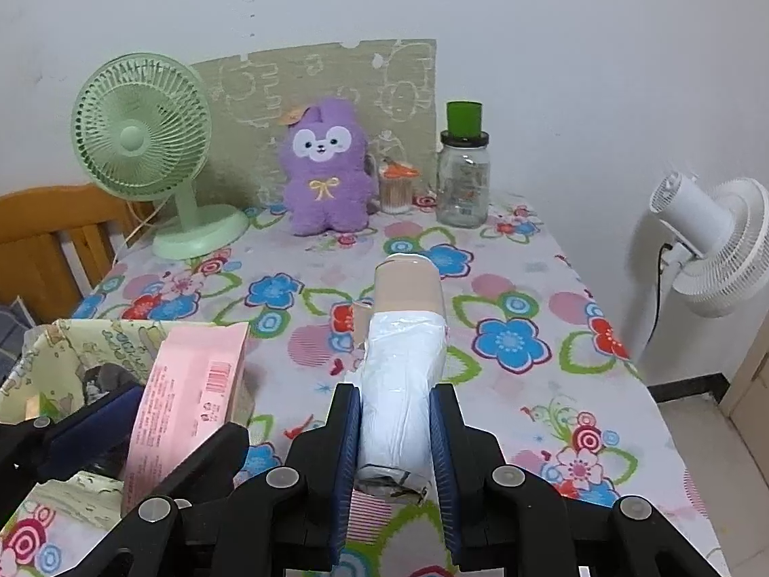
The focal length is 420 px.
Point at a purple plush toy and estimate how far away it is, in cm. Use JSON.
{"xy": [329, 186], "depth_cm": 60.4}
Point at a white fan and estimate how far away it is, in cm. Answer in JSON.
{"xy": [725, 253], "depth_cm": 56.7}
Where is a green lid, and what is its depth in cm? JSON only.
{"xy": [465, 115], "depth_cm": 54.7}
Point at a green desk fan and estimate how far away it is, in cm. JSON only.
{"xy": [141, 119], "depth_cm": 43.8}
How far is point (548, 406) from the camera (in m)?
0.342
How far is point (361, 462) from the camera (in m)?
0.108
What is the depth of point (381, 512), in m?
0.271
